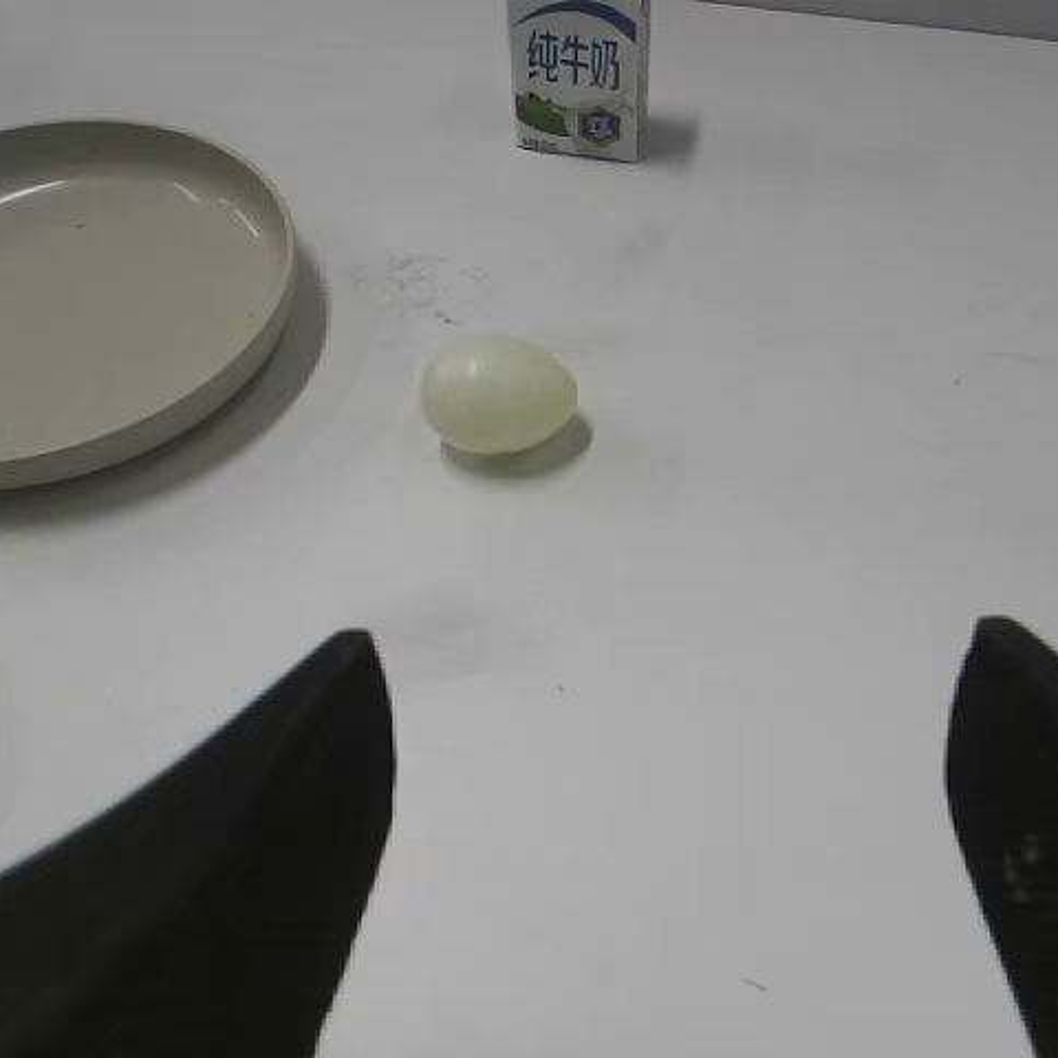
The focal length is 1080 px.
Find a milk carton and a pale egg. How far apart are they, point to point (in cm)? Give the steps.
Milk carton: at (576, 73), depth ≈ 51.8 cm
Pale egg: at (501, 393), depth ≈ 37.4 cm
Difference in the image plane ≈ 16.5 cm
Depth difference = 51.8 - 37.4 = 14.4 cm
Distance = sqrt(difference in the image plane^2 + depth difference^2) = sqrt(16.5^2 + 14.4^2) = 21.9 cm
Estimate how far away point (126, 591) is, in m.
0.376
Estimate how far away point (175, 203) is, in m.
0.491
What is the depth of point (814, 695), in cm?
36.0
